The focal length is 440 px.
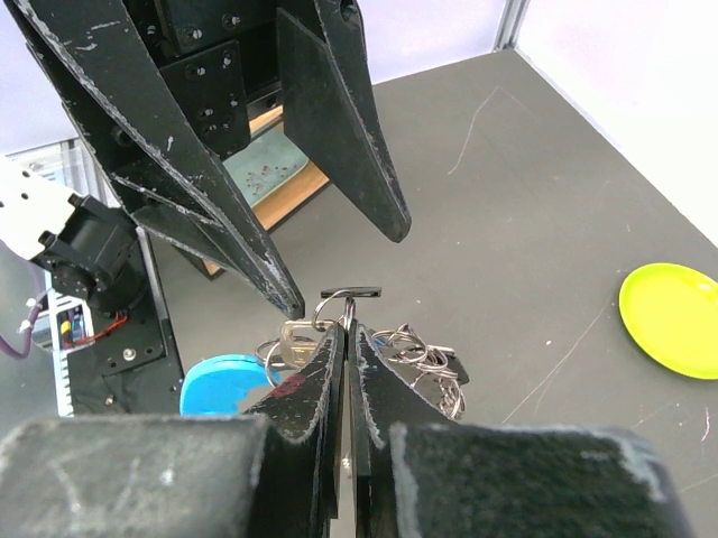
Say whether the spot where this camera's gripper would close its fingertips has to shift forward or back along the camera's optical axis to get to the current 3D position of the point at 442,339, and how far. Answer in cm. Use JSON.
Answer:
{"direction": "forward", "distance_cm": 37.3}

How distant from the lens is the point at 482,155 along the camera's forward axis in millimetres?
680

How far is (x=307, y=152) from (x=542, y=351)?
42.9 centimetres

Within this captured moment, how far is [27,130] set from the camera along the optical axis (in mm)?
640

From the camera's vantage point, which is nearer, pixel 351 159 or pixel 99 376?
pixel 351 159

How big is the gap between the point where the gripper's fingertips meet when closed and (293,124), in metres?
0.094

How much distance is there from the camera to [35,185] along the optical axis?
39.1cm

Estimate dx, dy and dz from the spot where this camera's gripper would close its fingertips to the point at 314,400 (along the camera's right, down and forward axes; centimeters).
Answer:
(-0.5, 0.5, -6.4)

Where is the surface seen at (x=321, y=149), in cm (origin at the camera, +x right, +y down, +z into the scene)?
(-1.5, -5.0, 17.9)

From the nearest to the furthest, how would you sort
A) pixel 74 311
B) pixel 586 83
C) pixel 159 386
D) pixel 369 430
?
1. pixel 369 430
2. pixel 159 386
3. pixel 74 311
4. pixel 586 83

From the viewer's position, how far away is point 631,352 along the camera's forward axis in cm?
51.8

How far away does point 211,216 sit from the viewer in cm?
14.0

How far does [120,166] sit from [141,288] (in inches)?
16.52

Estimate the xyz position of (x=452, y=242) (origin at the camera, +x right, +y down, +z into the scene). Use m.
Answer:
(0.127, -0.041, 0.595)

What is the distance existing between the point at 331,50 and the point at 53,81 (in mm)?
81

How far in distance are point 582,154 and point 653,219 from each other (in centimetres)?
14.5

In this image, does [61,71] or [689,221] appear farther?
[689,221]

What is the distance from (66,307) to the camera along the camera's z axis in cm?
52.9

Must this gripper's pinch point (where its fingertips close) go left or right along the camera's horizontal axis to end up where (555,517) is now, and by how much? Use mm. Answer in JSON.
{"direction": "right", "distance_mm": 17}

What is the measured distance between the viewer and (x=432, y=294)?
0.553m

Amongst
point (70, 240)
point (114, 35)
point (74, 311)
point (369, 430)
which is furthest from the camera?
point (74, 311)

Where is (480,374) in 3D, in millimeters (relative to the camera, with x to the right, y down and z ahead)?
(139, 117, 500)

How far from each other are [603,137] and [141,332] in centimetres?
73.9

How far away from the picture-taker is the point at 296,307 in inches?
5.72

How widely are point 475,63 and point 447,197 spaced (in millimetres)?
336

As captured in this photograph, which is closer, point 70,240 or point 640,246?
point 70,240

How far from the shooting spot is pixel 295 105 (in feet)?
0.580
